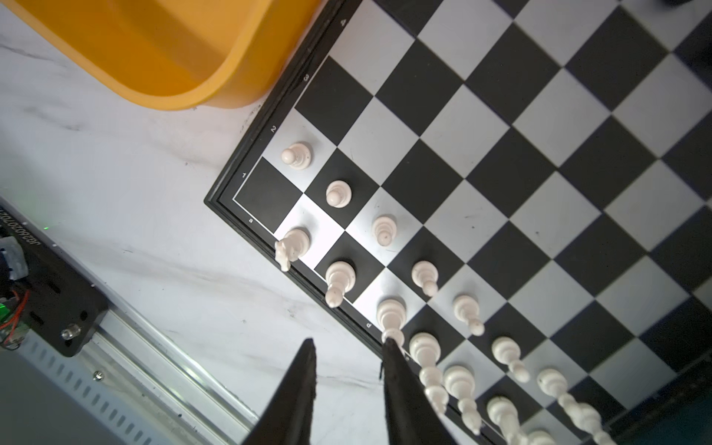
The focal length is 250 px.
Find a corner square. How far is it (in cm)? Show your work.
Pixel: (266, 197)
Edge pixels: (247, 178), (288, 212)
Size in pixels = √((288 - 247)² + (212 - 178)²) = 53 px
Physical size ≈ 3.5 cm
Depth = focal length · physical size / size in pixels = 250 · 3.5 / 53 = 16.5 cm
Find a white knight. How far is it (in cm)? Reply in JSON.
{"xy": [293, 243], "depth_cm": 15.5}
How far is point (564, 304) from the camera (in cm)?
15.6
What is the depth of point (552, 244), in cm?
15.0
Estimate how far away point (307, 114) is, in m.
0.155
